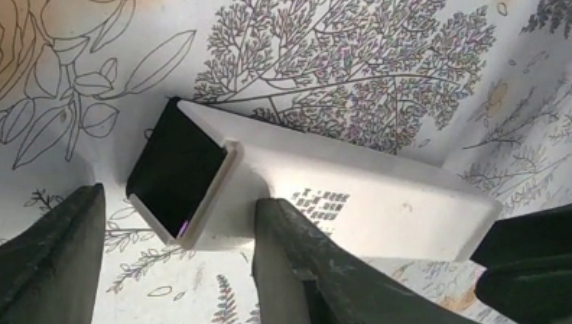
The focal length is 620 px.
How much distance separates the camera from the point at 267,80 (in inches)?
6.48

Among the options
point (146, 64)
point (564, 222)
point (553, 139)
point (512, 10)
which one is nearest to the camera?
point (146, 64)

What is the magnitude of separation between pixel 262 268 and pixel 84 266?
1.50 inches

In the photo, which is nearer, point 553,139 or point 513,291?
point 513,291

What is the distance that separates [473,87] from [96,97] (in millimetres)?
156

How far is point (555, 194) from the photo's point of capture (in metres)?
0.39

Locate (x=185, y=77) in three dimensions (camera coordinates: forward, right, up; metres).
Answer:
(0.145, -0.024, 0.020)

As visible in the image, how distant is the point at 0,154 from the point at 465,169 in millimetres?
208

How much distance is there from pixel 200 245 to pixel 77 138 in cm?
3.7

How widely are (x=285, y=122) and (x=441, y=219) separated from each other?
74 mm

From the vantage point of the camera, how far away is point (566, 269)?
236 mm

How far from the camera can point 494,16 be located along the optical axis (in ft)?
0.73

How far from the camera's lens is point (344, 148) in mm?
191

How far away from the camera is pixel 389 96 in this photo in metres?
0.21

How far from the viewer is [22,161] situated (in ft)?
0.42

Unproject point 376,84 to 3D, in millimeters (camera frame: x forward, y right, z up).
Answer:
(199, 27, 24)

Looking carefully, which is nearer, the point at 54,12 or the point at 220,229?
the point at 54,12

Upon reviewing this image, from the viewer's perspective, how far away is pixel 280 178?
0.495ft

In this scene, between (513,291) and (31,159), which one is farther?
(513,291)

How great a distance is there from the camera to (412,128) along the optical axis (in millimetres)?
230

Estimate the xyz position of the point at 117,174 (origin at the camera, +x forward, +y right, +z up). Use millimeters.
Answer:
(148, -41, -3)

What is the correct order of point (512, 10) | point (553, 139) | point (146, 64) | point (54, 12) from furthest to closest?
point (553, 139)
point (512, 10)
point (146, 64)
point (54, 12)

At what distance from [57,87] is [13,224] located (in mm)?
36
